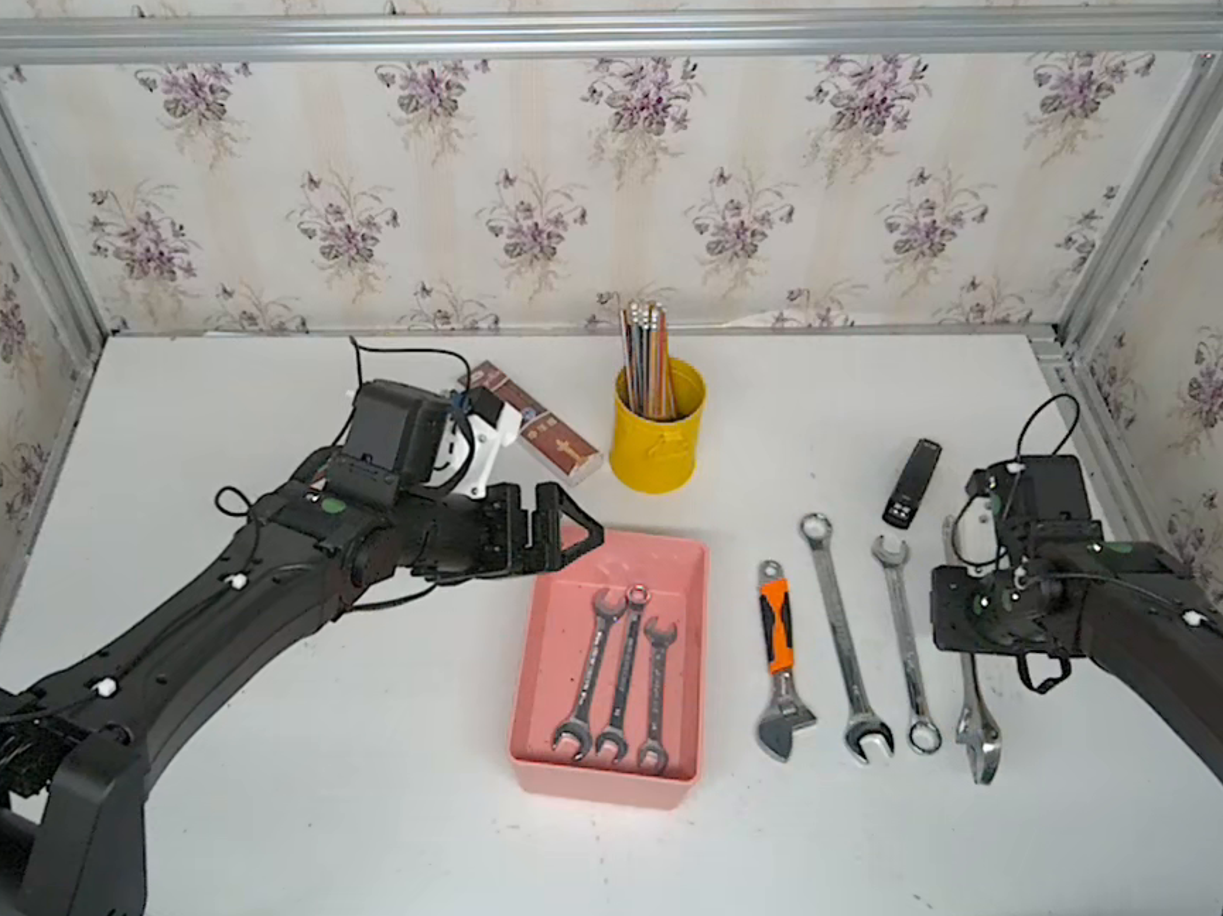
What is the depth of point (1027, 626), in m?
0.72
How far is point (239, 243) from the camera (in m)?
1.17
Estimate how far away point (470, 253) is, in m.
1.19
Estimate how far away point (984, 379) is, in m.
1.21
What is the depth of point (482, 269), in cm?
119.9
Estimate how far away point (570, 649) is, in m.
0.96
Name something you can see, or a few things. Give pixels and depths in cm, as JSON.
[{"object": "bundle of coloured pencils", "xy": [649, 331], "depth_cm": 101.3}, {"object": "yellow pencil cup", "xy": [645, 453], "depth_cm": 102.4}]
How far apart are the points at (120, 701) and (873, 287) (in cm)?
100.8
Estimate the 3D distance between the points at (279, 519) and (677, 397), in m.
0.55
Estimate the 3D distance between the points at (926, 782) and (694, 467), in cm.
37.8
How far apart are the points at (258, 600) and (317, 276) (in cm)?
71.4
